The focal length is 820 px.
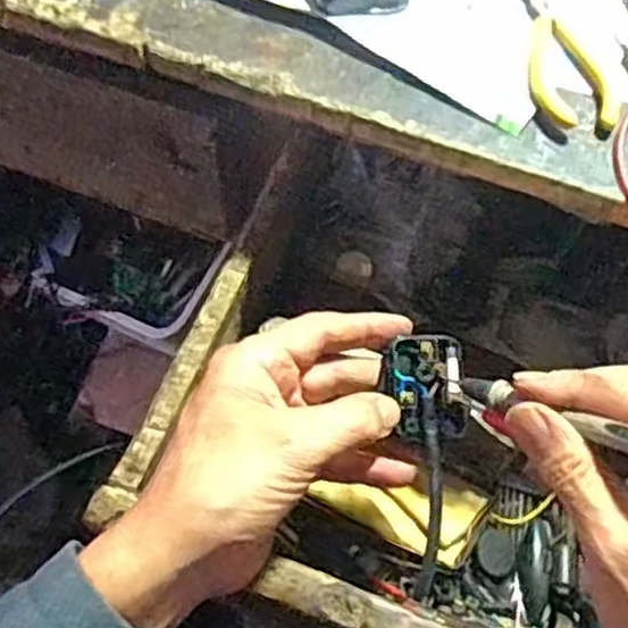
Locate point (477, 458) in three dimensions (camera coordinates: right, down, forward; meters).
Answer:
(0.092, 0.081, 0.464)

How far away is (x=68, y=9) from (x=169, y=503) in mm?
254

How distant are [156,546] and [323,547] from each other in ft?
0.543

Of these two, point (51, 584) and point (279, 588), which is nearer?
point (51, 584)

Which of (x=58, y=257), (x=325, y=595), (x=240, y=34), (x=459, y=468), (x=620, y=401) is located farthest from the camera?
(x=58, y=257)

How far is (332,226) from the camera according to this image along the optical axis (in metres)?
0.495

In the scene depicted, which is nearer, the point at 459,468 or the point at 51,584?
the point at 51,584

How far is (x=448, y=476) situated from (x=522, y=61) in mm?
225

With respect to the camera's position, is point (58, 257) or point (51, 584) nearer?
point (51, 584)

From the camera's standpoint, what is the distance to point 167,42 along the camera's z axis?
0.397m

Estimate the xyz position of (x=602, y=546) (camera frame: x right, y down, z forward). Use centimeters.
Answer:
(10.2, 8.2, 29.3)

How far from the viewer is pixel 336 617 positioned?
1.185ft

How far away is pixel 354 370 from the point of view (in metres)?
0.391

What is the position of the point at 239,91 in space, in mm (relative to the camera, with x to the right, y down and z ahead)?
(-36, -108, 394)

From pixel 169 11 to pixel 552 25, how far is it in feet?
0.624

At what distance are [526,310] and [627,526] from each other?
0.759 ft

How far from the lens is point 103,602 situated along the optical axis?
0.314m

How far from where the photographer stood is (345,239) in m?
0.496

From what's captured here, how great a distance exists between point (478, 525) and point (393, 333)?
0.469 feet

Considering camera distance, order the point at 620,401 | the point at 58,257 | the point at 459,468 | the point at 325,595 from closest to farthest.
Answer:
1. the point at 620,401
2. the point at 325,595
3. the point at 459,468
4. the point at 58,257

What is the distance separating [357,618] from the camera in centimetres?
36.1

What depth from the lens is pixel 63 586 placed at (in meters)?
0.318

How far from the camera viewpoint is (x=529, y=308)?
0.509 metres
